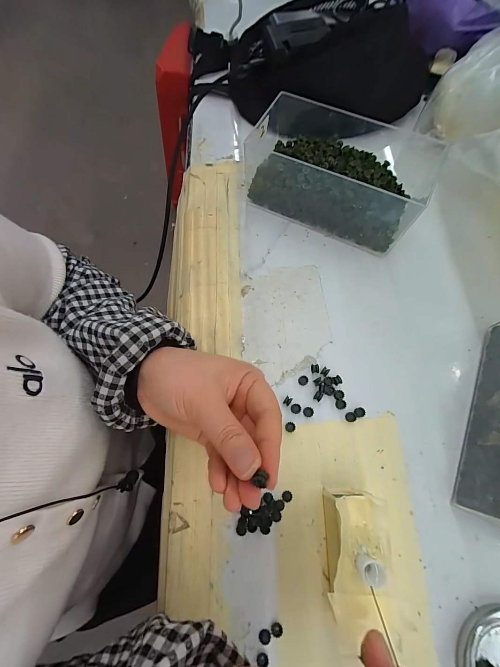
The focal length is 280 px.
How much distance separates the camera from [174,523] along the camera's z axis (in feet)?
0.70

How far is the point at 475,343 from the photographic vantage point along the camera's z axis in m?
0.28

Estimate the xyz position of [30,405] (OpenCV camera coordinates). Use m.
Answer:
(-0.133, 0.044, 0.165)

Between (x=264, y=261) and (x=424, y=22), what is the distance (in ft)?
1.36

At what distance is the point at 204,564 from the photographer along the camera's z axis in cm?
20.6

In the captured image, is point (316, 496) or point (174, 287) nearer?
point (316, 496)

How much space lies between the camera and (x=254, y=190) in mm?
320

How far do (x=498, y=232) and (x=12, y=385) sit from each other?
0.47 meters

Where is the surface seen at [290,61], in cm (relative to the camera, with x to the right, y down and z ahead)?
(4.7, -31.2, 33.3)

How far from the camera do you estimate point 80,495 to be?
19.1cm

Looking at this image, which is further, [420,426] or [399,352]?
[399,352]

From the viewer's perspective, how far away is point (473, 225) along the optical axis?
34.1 centimetres

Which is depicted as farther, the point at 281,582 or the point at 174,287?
the point at 174,287

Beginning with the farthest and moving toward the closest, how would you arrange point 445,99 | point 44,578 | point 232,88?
1. point 232,88
2. point 445,99
3. point 44,578

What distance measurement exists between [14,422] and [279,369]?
0.20m

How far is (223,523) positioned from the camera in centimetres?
21.6

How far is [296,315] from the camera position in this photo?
286 millimetres

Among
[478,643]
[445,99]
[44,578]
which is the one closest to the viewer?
[44,578]

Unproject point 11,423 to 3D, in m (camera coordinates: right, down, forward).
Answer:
(-0.137, 0.052, 0.155)

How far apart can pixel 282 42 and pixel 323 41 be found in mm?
47

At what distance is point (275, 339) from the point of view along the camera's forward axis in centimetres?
27.6

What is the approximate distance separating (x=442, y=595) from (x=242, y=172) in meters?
0.45

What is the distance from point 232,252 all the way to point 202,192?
9.5cm
